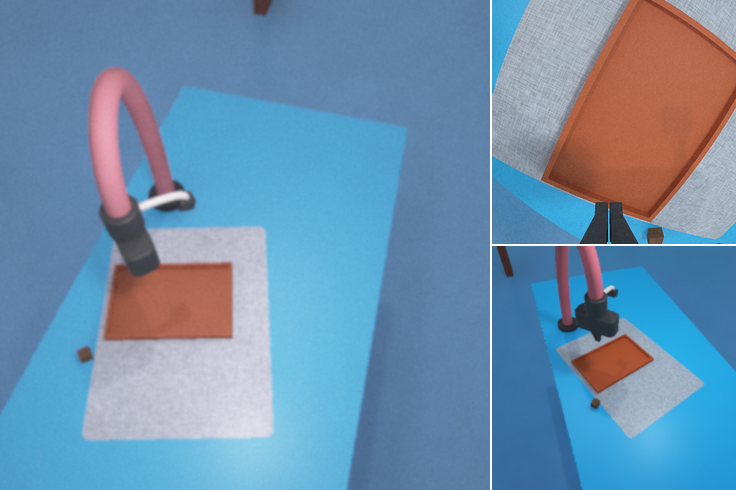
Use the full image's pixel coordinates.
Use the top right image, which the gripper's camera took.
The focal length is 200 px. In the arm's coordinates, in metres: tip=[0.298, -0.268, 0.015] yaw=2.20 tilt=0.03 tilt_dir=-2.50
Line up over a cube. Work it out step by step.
Cube: pixel (655, 236)
Where the gripper would land: (608, 143)
Gap right in the picture ≈ 0.074 m
Gap up in the picture ≈ -0.163 m
Picture right, in the arm's axes = (cos(yaw), sin(yaw)) = (cos(2.20), sin(2.20)) = (-0.589, 0.808)
Picture up, in the arm's axes = (-sin(yaw), cos(yaw)) = (-0.808, -0.589)
Move = gap right × picture right + gap up × picture up = 0.074 × (-0.589, 0.808) + (-0.163) × (-0.808, -0.589) = (0.088, 0.156) m
Goal = tip + move = (0.298, -0.268) + (0.088, 0.156) = (0.386, -0.112) m
Length of the move = √(0.088² + 0.156²) = 0.179 m
Lined up before moving (within 0.02 m)? 0.179 ≥ 0.02, so no
